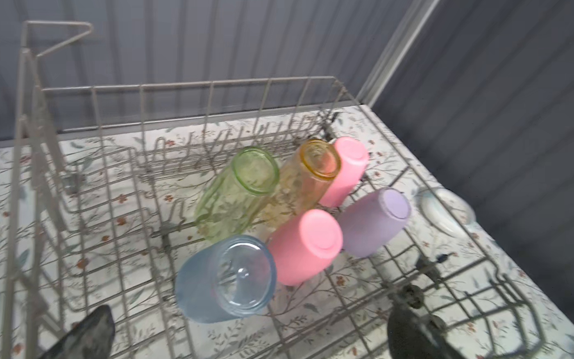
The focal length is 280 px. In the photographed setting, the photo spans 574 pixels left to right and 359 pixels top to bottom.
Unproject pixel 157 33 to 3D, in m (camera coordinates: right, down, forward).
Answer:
(-0.228, -0.238, 0.442)

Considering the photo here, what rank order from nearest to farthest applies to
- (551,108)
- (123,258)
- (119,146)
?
(123,258), (119,146), (551,108)

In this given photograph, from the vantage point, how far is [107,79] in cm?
45.3

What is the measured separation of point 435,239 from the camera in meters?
0.623

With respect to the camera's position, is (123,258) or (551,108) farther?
(551,108)

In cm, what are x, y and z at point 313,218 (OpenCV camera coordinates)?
(2.9, 4.4, 35.3)

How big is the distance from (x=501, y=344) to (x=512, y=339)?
28 mm

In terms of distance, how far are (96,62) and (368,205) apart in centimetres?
49.5

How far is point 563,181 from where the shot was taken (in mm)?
607

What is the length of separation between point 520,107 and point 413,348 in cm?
72.1

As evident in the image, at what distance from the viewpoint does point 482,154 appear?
70.4cm

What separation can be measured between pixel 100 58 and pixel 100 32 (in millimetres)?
44

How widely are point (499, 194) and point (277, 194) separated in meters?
0.564

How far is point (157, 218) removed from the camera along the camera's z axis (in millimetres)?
431

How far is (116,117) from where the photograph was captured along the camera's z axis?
51.6cm

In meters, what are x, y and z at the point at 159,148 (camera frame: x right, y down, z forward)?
(-0.254, -0.058, 0.514)

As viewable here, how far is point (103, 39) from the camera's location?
403mm

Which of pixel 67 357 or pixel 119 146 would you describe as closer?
pixel 67 357

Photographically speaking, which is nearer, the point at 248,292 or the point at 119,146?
the point at 248,292

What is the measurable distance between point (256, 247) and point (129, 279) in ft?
0.741

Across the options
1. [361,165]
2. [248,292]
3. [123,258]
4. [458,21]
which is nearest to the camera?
[248,292]

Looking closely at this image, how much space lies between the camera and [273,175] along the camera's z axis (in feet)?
1.084

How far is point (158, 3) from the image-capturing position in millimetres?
410
